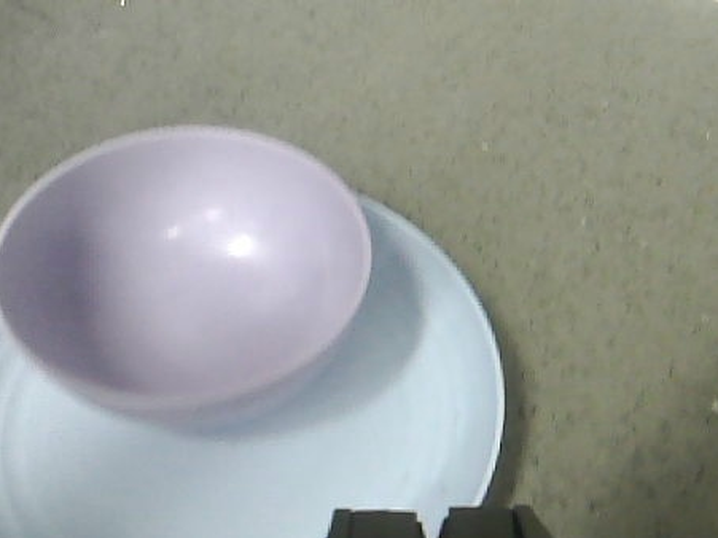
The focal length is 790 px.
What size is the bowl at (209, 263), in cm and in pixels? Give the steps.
Actual size ~ 13.0 cm
Edge pixels: (0, 325), (363, 219)
Size in pixels = sqrt((363 - 0)**2 + (325 - 219)**2) = 378 px
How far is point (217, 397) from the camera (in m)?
0.25
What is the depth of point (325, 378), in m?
0.33
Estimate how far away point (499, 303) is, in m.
0.37
